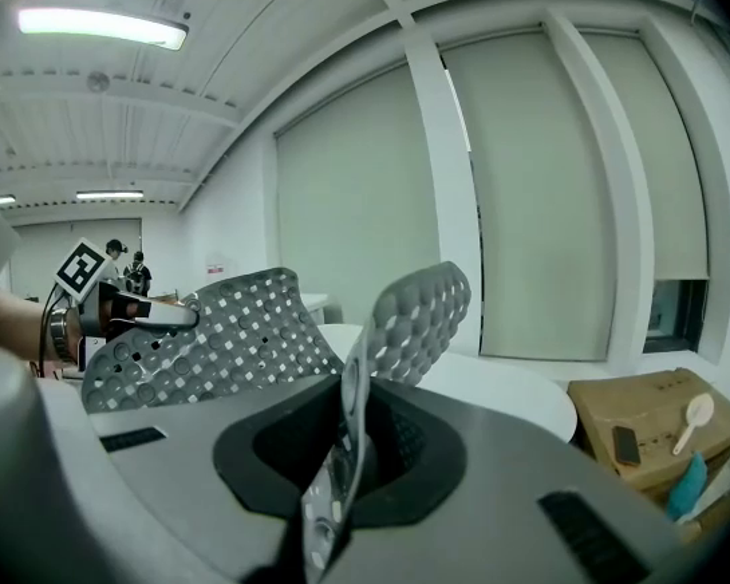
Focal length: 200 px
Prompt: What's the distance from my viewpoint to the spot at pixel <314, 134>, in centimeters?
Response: 152 centimeters

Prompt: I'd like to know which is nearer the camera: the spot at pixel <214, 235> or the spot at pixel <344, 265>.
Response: the spot at pixel <344, 265>

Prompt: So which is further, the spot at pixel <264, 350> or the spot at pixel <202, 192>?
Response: the spot at pixel <202, 192>

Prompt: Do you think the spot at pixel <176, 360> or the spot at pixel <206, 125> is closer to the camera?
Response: the spot at pixel <176, 360>

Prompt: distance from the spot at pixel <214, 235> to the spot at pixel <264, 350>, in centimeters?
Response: 321 centimeters

